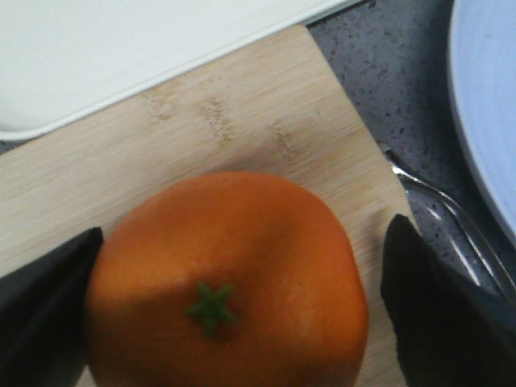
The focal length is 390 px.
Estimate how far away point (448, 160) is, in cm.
16.5
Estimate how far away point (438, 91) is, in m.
0.173
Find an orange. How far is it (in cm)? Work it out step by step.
Pixel: (224, 285)
Edge pixels: (90, 279), (359, 279)
Apparent size = 359 - 90 = 269 px
True size ≈ 6.2 cm
Depth = focal length * true size / apparent size = 390 * 6.2 / 269 = 9.0 cm
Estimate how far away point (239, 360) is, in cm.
7.8
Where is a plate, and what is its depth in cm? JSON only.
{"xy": [482, 31], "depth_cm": 16.8}
